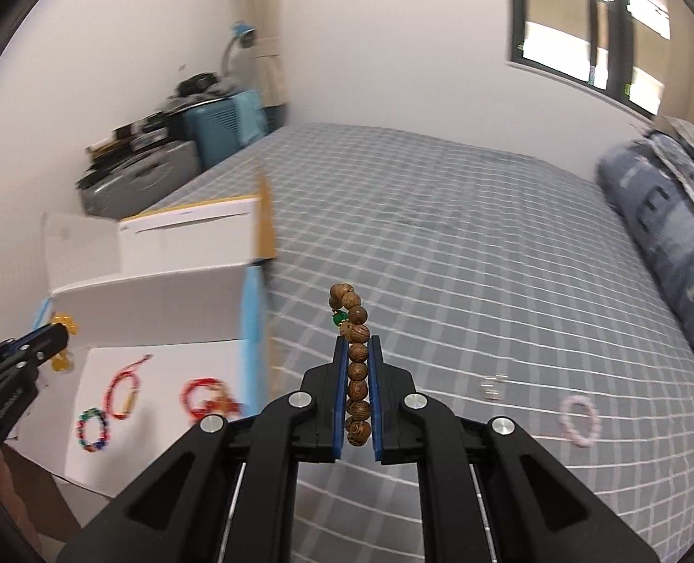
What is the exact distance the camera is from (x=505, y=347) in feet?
1.107

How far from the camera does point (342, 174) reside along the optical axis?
81.5 centimetres

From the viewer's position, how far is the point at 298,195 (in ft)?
2.342

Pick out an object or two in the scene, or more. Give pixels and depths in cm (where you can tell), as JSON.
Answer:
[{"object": "blue case", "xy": [220, 124], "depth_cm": 90.5}, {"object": "pink bead bracelet", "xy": [580, 420]}, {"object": "red cord bracelet", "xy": [124, 386]}, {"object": "folded blue quilt", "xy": [665, 234]}, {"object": "grey checked bedspread", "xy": [445, 234], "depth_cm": 57.0}, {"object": "red bead bracelet", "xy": [206, 400]}]

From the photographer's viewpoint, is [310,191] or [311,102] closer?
[310,191]

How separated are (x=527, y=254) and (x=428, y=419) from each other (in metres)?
0.599

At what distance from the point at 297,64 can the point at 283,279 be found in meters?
1.132

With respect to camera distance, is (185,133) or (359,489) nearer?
(359,489)

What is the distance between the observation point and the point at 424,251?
52.0 cm

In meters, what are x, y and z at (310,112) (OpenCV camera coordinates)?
(-0.177, -0.788, 1.143)

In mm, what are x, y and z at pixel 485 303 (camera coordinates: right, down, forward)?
(219, 36, 409)

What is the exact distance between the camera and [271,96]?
3.345ft

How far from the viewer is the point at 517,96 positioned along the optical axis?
0.756m

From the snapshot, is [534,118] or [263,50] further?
[263,50]

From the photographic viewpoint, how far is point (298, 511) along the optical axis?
0.648 ft

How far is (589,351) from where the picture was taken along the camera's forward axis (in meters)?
0.311

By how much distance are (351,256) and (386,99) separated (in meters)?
0.866

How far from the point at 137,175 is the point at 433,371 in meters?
0.976
